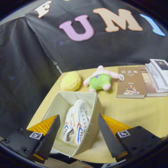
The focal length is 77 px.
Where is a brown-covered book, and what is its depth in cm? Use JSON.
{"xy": [131, 82], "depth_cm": 37.3}
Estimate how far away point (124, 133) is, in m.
0.06
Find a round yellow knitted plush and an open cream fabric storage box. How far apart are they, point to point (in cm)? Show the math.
Round yellow knitted plush: pixel (71, 80), depth: about 53.2 cm
Open cream fabric storage box: pixel (62, 103), depth: about 37.3 cm
Gap in the image plane: about 14.8 cm
Depth gap = 53.2 - 37.3 = 15.9 cm
Distance = sqrt(gap in the image plane^2 + depth gap^2) = sqrt(14.8^2 + 15.9^2) = 21.7 cm
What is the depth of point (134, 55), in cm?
52.4
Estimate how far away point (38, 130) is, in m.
0.08
